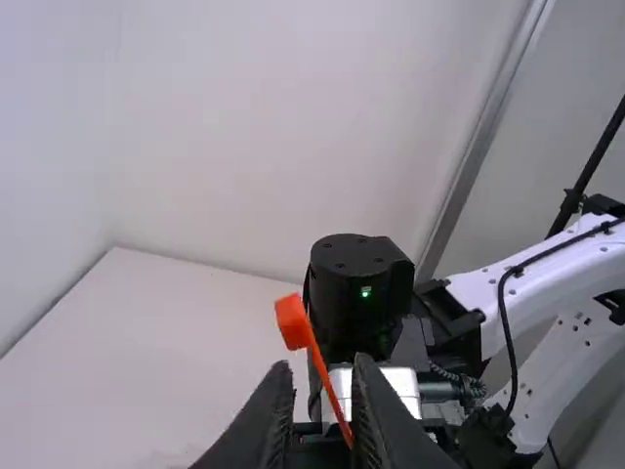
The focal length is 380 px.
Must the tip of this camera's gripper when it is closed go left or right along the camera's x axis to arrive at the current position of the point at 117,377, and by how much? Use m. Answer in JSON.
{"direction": "left", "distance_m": 0.329}

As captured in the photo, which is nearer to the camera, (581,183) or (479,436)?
(479,436)

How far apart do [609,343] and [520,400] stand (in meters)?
0.12

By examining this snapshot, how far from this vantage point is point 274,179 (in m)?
0.91

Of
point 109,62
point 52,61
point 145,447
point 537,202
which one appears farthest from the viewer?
point 537,202

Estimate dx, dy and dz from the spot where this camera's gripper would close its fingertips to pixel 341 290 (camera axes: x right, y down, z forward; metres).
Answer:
(0.013, -0.001, 0.152)

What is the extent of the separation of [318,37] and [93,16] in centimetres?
41.3

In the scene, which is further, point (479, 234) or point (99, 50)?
point (479, 234)

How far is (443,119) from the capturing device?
86.1cm

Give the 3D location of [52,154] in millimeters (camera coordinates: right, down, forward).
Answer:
(-453, -140, 636)

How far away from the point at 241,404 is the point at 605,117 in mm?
974

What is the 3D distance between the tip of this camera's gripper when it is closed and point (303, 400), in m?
0.63

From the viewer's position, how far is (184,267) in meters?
0.95

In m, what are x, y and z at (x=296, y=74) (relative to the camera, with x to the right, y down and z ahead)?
(-0.052, -0.347, 0.808)

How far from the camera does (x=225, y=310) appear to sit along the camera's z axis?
0.84 metres

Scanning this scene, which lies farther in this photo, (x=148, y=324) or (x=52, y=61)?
(x=148, y=324)

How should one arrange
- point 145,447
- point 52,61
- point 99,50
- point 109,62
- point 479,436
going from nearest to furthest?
point 479,436 < point 145,447 < point 52,61 < point 99,50 < point 109,62

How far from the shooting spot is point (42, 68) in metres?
0.56

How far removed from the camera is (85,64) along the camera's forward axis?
2.217 feet

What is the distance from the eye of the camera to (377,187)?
92.3 centimetres

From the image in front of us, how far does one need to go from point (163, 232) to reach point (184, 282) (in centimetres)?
15.1

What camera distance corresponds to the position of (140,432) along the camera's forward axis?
53.8cm

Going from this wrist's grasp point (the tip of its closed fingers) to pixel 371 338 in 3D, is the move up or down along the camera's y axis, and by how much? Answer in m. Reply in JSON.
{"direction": "down", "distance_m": 0.036}

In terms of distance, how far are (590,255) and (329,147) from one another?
627 mm

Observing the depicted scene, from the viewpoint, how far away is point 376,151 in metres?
0.89

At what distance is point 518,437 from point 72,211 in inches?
32.53

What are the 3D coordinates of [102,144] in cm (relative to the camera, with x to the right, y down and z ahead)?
(-46.2, -19.8, 79.8)
